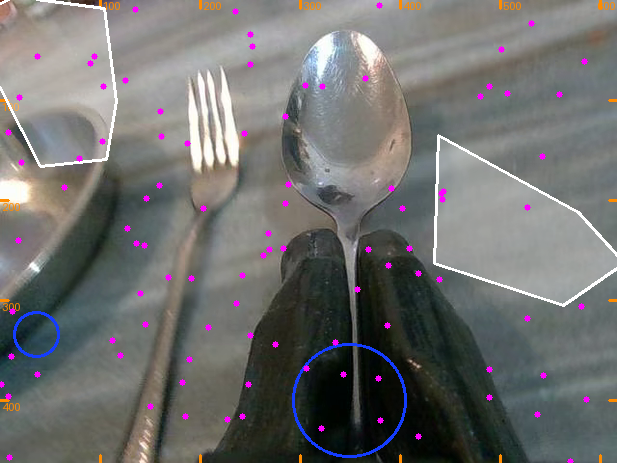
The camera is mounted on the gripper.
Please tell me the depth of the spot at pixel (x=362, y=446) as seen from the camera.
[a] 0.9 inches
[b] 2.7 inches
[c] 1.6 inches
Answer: b
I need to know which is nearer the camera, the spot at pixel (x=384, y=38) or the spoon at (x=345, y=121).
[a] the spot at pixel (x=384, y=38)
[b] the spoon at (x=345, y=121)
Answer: b
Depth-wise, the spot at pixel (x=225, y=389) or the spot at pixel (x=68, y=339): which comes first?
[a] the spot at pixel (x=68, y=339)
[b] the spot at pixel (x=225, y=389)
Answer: b
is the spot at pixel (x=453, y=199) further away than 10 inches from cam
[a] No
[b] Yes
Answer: a
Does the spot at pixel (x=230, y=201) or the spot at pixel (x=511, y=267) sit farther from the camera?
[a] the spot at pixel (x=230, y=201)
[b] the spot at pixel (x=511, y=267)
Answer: a
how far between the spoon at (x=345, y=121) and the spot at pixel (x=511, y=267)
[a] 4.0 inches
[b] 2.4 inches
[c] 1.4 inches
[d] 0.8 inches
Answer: b
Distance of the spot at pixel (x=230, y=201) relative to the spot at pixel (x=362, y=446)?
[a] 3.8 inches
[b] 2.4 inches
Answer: a
